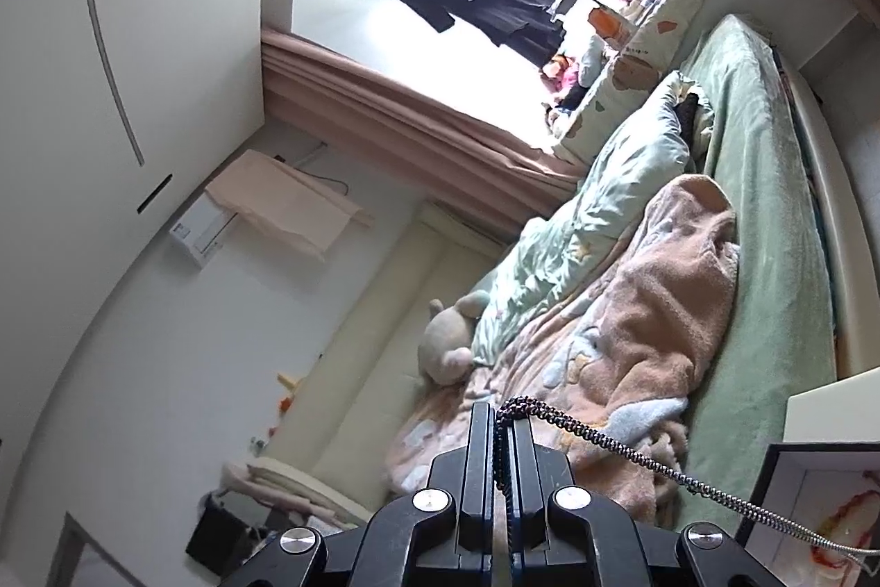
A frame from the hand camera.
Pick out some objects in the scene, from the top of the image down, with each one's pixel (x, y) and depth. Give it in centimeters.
- pink curtain: [473, 166]; 215.1 cm
- light green pillow: [551, 258]; 123.8 cm
- pink fleece blanket: [624, 354]; 51.2 cm
- gray plush toy: [445, 355]; 162.3 cm

